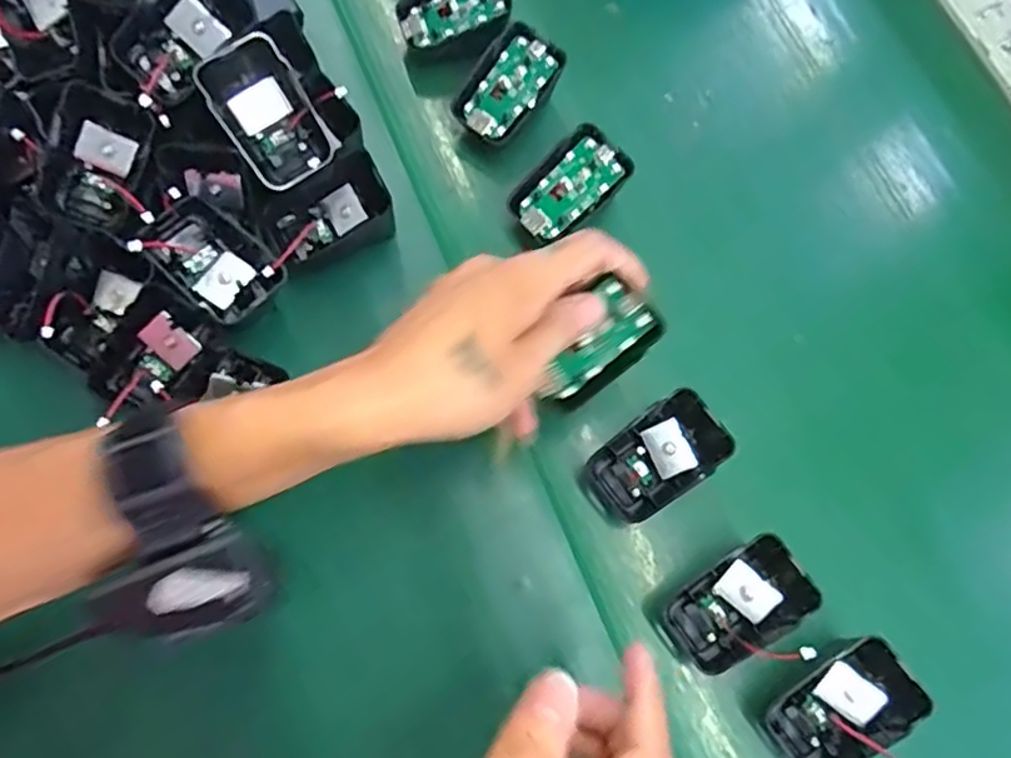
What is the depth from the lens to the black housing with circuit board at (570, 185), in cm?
40.4
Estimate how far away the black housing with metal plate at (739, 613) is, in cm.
35.1
